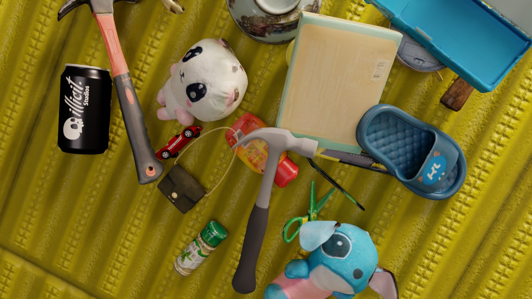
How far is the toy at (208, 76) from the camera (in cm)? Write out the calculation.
Edge pixels: (159, 90), (246, 89)
Physical span ≈ 14.2 cm
Span in the image = √((246 - 159)² + (90 - 89)²) = 87 px
Focal length ≈ 380 px
Depth = focal length · physical span / span in the image = 380 · 14.2 / 87 = 62.0 cm
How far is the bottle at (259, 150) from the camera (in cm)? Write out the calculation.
Edge pixels: (236, 120), (287, 184)
Physical span ≈ 13.6 cm
Span in the image = √((287 - 236)² + (184 - 120)²) = 82 px
Depth = focal length · physical span / span in the image = 380 · 13.6 / 82 = 63.0 cm
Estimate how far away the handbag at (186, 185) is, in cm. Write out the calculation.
Edge pixels: (233, 129), (170, 202)
Physical span ≈ 16.1 cm
Span in the image = √((233 - 170)² + (202 - 129)²) = 96 px
Depth = focal length · physical span / span in the image = 380 · 16.1 / 96 = 63.7 cm
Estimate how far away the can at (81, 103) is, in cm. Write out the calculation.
Edge pixels: (87, 65), (82, 154)
Physical span ≈ 15.3 cm
Span in the image = √((87 - 82)² + (154 - 65)²) = 89 px
Depth = focal length · physical span / span in the image = 380 · 15.3 / 89 = 65.3 cm
